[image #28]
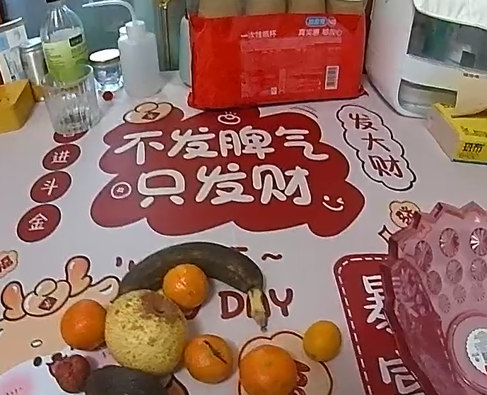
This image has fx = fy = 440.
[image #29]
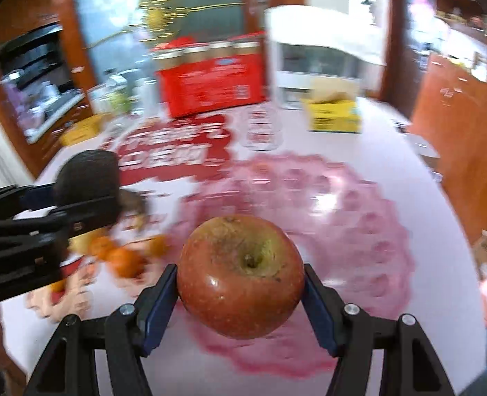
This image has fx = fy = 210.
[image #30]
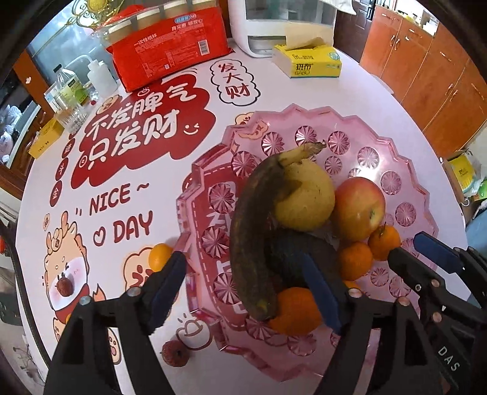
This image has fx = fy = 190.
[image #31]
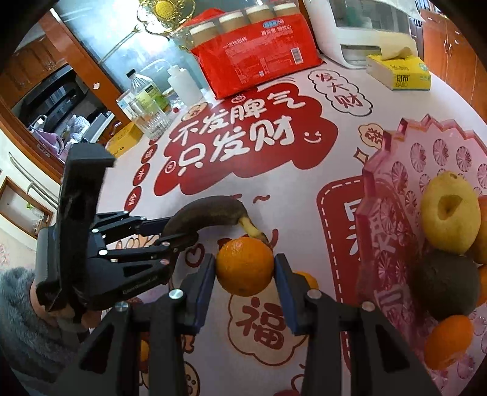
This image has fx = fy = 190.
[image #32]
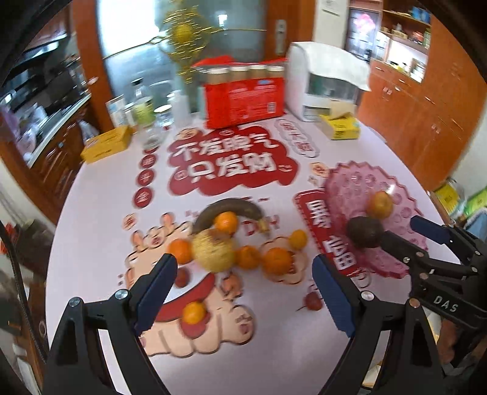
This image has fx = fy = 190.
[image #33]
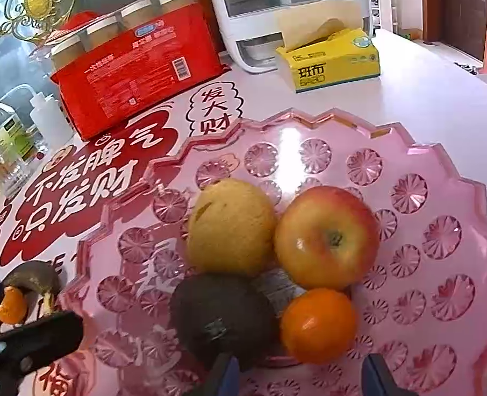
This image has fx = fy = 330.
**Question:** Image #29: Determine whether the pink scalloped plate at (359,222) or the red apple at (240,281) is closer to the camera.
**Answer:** The red apple.

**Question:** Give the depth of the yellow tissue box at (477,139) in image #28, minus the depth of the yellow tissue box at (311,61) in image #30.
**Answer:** 30 centimetres.

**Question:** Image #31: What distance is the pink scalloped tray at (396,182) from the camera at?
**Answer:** 12 centimetres.

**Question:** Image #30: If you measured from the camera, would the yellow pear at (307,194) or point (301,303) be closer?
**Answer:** Point (301,303).

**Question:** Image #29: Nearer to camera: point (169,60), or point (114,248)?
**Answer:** Point (114,248).

